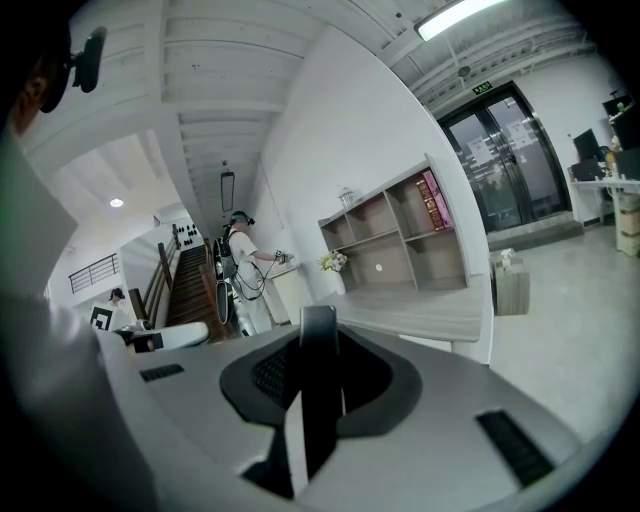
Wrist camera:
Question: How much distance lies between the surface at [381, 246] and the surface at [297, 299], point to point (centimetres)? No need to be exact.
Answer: About 104 centimetres.

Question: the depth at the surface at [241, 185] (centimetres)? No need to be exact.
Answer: Maybe 270 centimetres.

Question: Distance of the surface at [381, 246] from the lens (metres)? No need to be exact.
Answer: I'd say 0.96 metres.

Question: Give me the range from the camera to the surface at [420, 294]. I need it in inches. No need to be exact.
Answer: Estimated at 26 inches.

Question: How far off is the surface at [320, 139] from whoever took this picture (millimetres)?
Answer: I'd say 1064 millimetres.

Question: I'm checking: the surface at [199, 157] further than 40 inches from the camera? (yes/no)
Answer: Yes.

